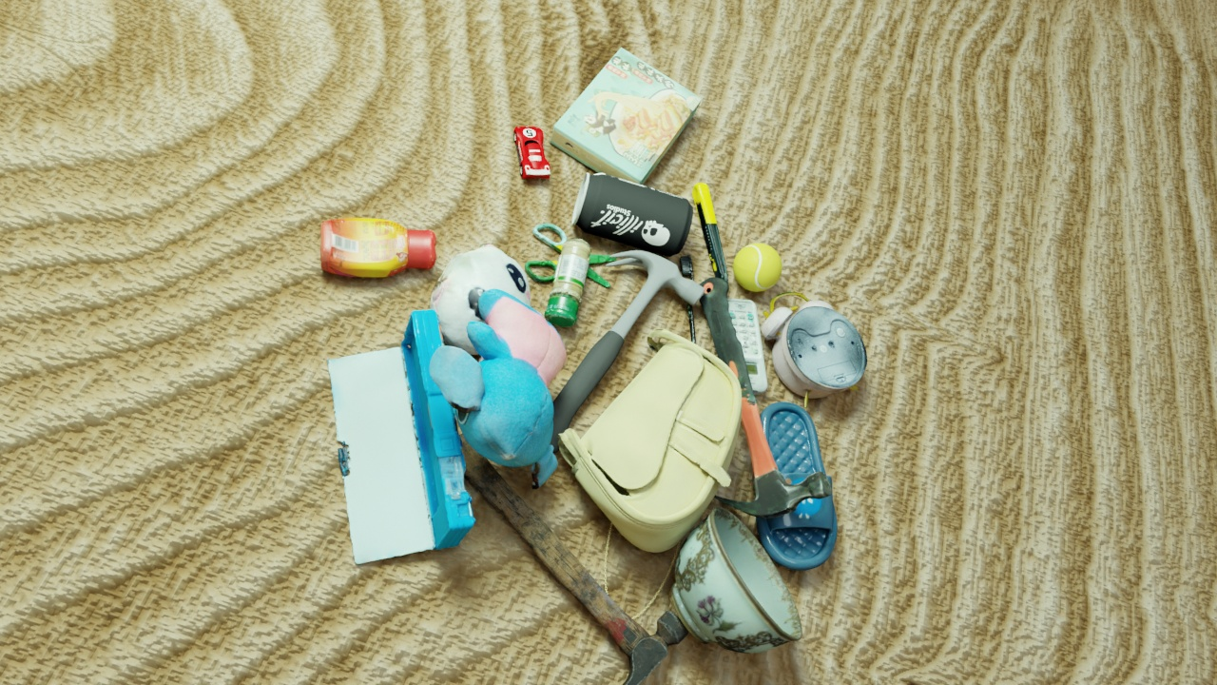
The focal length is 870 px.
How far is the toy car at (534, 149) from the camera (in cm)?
118.1
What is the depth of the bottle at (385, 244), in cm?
104.6
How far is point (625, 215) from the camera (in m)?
1.11
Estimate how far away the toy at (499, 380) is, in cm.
92.9
